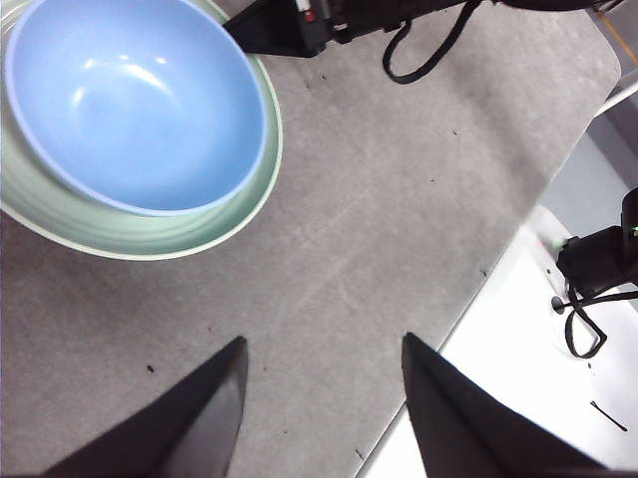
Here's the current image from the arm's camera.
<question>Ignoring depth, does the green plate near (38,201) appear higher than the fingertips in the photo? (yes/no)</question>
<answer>Yes</answer>
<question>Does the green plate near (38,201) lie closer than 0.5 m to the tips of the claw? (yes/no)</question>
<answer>Yes</answer>
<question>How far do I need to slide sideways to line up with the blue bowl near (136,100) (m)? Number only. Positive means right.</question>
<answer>-0.130</answer>
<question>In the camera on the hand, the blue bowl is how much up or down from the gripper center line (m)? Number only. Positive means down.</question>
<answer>-0.052</answer>
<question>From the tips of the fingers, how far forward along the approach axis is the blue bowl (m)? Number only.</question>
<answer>0.218</answer>
